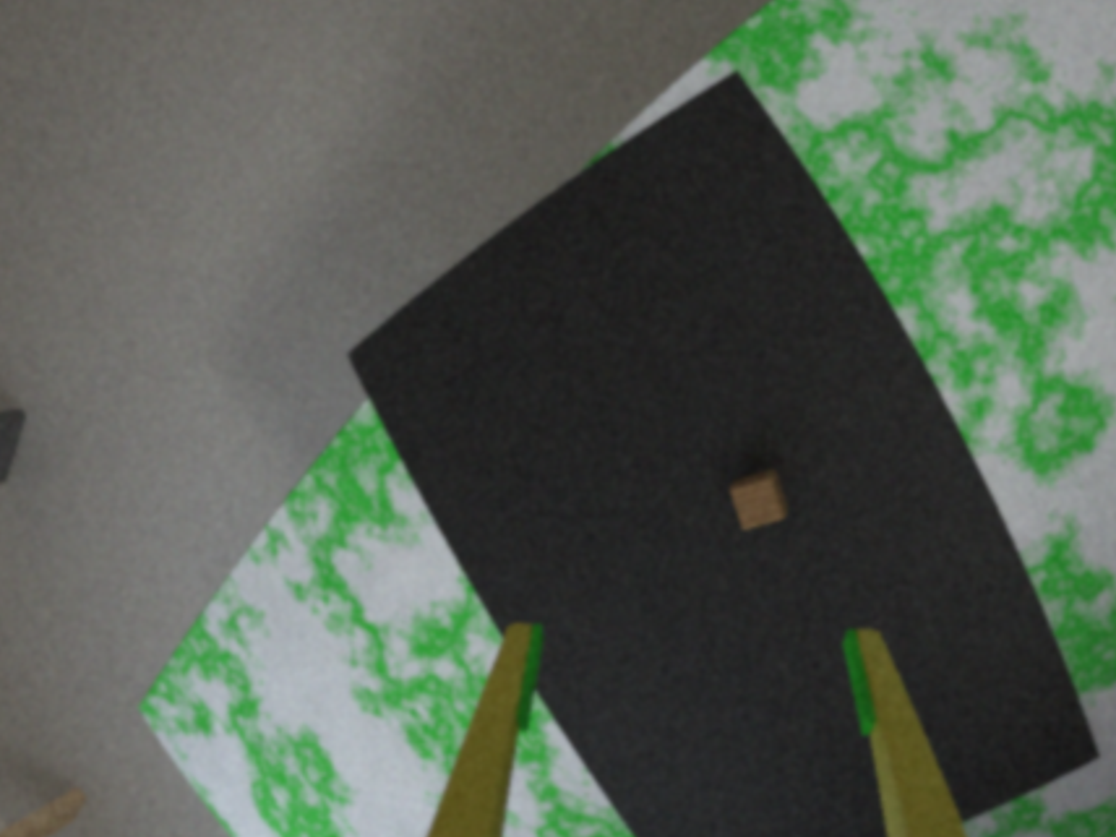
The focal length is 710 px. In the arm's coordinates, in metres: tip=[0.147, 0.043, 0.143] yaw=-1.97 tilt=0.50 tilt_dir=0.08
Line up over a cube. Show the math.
Cube: at (760, 499)
Going straight down, the gripper lands at: (771, 481)
Offset right in the image ≈ -0.005 m
Offset up in the image ≈ -0.009 m
Image right, in the arm's axes = (cos(yaw), sin(yaw)) = (cos(-1.97), sin(-1.97)) = (-0.389, -0.921)
Image up, in the arm's axes = (-sin(yaw), cos(yaw)) = (0.921, -0.389)
Move = offset right × image right + offset up × image up = -0.005 × (-0.389, -0.921) + (-0.009) × (0.921, -0.389) = (-0.006, 0.008) m
New position = tip + move = (0.147, 0.043) + (-0.006, 0.008) = (0.141, 0.051) m
Distance to move = √((-0.006)² + 0.008²) = 0.010 m
Lined up already (within 0.02 m)? 0.010 < 0.02, so yes
